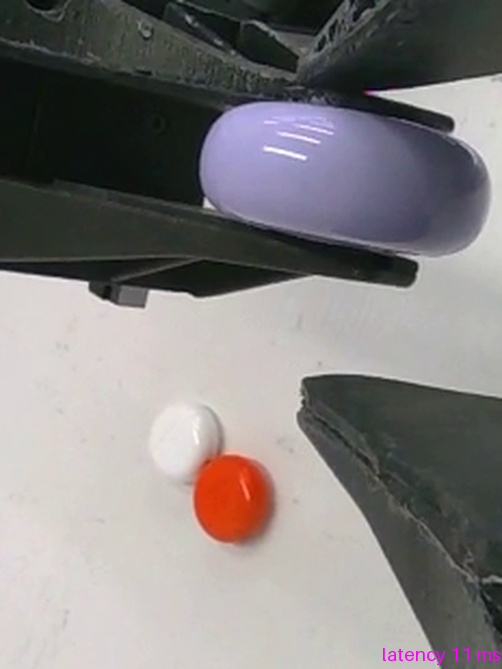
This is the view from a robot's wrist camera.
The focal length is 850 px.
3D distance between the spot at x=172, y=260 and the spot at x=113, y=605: 16.9 inches
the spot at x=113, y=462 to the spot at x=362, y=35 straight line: 19.9 inches
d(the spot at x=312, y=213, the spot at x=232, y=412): 15.8 inches
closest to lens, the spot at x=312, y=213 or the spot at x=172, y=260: The spot at x=312, y=213
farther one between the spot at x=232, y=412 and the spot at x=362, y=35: The spot at x=232, y=412
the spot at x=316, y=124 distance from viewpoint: 5.2 inches
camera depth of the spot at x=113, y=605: 22.0 inches
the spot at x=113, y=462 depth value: 23.0 inches
